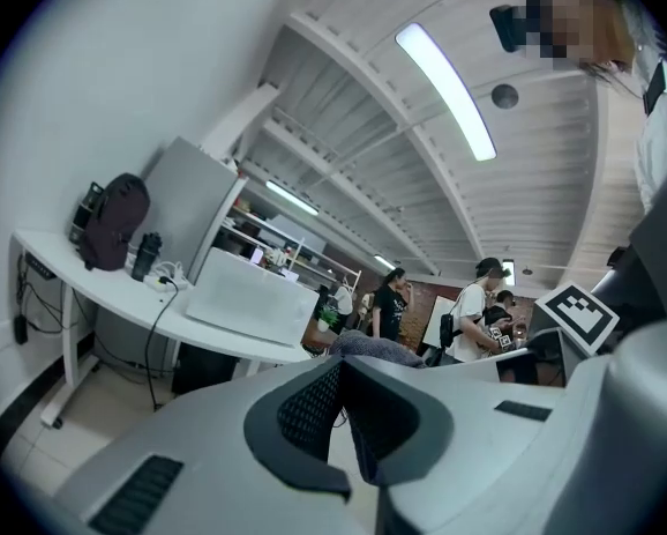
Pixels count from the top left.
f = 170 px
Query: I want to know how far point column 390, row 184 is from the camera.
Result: Around 2.50 meters.
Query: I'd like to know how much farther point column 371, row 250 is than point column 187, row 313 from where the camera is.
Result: Depth difference is 4.55 meters.
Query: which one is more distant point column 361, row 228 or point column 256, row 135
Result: Point column 361, row 228 is more distant.
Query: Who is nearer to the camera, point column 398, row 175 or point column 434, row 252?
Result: Point column 398, row 175 is nearer the lens.
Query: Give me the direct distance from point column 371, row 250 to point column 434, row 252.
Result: Close to 1.79 meters.
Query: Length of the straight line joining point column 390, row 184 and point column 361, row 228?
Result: Somewhere around 1.96 meters.
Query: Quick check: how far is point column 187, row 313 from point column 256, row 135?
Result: approx 2.70 meters
